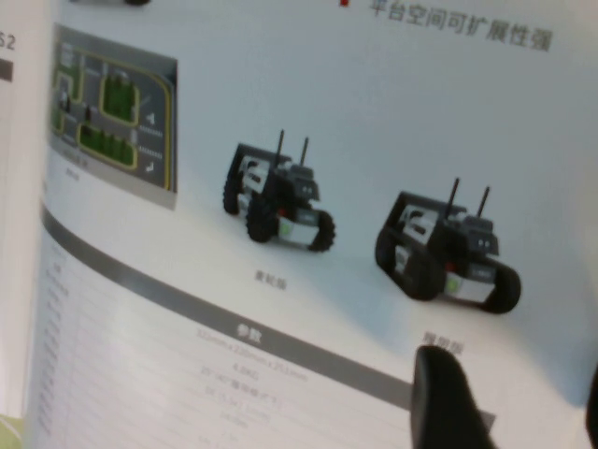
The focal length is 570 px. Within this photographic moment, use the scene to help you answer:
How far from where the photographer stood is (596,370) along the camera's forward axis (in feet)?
0.388

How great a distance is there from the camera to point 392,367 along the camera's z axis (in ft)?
0.456

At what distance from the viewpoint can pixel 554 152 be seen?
11.4 centimetres

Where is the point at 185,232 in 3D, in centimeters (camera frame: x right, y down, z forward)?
(-3.1, -0.1, 15.8)

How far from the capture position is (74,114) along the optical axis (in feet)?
0.575

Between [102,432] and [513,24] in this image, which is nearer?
[513,24]

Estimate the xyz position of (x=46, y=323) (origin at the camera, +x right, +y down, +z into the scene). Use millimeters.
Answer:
(-89, 30, 203)

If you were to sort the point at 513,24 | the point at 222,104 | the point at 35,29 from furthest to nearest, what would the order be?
the point at 35,29 → the point at 222,104 → the point at 513,24

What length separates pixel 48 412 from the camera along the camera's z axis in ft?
0.685

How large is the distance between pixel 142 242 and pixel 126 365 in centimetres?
4.1

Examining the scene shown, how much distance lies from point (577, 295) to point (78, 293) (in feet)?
0.481

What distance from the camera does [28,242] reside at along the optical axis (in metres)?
0.218

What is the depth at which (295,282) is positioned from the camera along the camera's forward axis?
0.145 meters

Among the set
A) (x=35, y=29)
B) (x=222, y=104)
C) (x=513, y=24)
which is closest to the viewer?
(x=513, y=24)

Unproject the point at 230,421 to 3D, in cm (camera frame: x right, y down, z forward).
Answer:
(-1.9, 5.3, 16.4)

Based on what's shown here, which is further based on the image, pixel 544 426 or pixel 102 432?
pixel 102 432

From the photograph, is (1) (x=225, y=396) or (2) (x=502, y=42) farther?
(1) (x=225, y=396)

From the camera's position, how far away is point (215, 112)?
0.480 ft

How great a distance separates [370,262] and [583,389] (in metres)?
0.052

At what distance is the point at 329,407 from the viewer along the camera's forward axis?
14.9 centimetres

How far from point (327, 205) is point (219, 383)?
6.3cm

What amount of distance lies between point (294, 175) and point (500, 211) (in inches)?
1.90
